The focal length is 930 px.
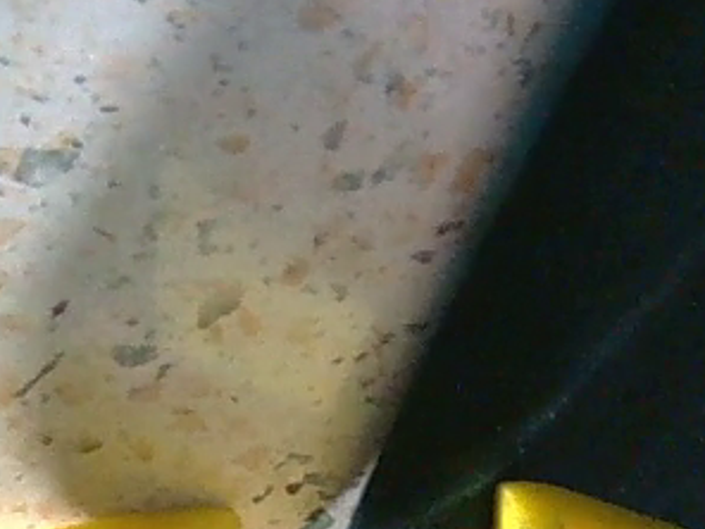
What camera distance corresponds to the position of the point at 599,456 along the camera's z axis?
0.099 metres

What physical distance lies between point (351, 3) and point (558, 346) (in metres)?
0.039

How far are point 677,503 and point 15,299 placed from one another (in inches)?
3.12

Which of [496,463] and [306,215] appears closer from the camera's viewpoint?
[306,215]

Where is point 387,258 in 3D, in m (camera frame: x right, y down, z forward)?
(0.003, -0.001, 0.077)

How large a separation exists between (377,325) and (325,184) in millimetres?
16

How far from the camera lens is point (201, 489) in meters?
0.086

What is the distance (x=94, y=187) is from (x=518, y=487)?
0.163 ft

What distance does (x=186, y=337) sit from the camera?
2.91 inches

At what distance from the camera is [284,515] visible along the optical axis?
9.1 cm

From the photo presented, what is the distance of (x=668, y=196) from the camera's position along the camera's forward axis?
0.262 feet

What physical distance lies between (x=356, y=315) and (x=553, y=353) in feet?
0.064

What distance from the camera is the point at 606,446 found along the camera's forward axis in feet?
0.322

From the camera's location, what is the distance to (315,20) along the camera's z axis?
2.44 inches

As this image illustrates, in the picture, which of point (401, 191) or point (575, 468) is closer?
point (401, 191)

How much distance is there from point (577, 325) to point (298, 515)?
0.033 meters

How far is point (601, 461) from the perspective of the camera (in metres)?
0.099

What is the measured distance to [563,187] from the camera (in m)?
0.077

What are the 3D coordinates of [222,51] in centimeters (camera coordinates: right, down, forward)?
(-0.9, -1.4, 6.1)

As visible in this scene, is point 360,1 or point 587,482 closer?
point 360,1

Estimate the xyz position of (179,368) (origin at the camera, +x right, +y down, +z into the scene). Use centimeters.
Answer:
(-1.4, 0.8, 7.5)
